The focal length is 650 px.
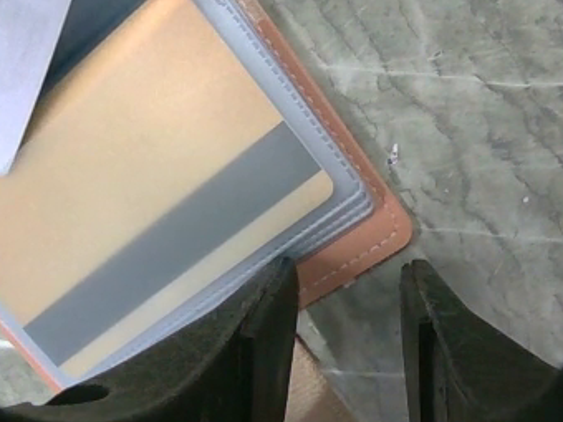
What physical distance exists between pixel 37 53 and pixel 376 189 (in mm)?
74

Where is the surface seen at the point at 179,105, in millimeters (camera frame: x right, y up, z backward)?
(-21, 22, -139)

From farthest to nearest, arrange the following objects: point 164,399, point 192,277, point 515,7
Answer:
point 192,277, point 515,7, point 164,399

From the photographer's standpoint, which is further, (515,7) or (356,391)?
(356,391)

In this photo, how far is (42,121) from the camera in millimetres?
147

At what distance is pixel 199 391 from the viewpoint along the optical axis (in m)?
0.078

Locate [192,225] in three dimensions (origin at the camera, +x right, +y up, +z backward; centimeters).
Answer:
(-1.9, -0.3, -14.8)

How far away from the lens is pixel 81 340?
0.543 ft

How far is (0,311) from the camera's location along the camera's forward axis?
0.168 m

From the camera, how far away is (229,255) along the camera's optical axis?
0.149 meters

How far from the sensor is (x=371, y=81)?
13.8 cm

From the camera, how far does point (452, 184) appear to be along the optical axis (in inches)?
5.55

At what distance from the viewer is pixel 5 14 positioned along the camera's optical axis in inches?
5.14

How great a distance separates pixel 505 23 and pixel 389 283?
0.064 metres

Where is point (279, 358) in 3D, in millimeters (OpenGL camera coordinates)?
(0, -27, -120)

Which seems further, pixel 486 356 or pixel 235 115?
pixel 235 115

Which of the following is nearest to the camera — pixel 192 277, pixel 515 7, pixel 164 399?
pixel 164 399

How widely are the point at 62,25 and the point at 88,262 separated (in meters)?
0.054

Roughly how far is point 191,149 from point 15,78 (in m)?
0.037

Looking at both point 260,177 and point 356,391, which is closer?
point 260,177

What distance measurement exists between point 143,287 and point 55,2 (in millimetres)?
64

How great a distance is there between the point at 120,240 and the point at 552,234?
0.097m

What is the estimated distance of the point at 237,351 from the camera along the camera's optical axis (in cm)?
9.5
